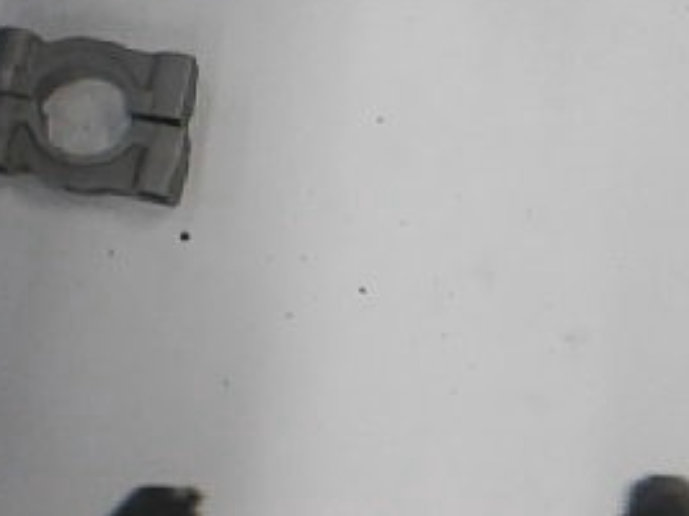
Distance of the surface at x=649, y=119 relative to the surface at x=303, y=383, in cm? Reply in plain English. -> About 12 cm, straight-line.
Is it more than 40 cm from the camera to the surface at x=303, y=383? -> No
Need depth of the surface at x=641, y=181 from the camera. Report lengths in cm. Reply in plain English. -> 34 cm.
